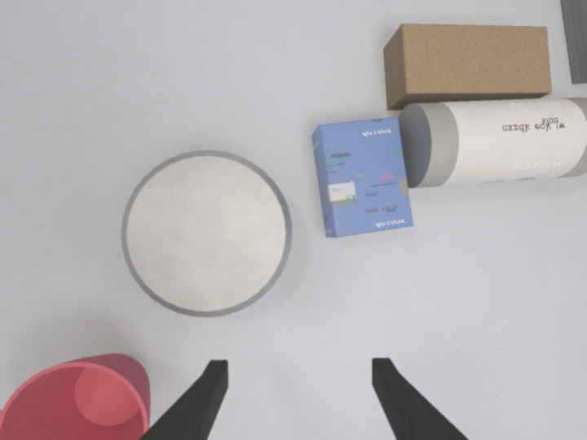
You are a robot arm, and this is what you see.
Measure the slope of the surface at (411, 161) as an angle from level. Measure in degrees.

90°

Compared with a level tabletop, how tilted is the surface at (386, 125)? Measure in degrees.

0°

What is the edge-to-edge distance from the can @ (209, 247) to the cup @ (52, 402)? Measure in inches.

1.3 in

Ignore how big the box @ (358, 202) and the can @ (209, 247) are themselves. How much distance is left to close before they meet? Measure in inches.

0.9 in

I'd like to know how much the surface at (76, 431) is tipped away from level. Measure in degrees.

74°

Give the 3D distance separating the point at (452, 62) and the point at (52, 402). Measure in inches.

11.1 in

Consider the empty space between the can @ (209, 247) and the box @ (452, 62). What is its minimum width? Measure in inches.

3.6 in

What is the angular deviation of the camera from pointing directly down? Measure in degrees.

8°

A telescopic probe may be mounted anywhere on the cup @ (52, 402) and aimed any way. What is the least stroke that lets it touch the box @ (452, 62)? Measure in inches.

8.0 in

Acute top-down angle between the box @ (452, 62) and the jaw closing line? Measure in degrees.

2°

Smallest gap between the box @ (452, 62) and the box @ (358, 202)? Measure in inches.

0.5 in

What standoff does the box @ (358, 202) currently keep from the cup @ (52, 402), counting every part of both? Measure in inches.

4.7 in

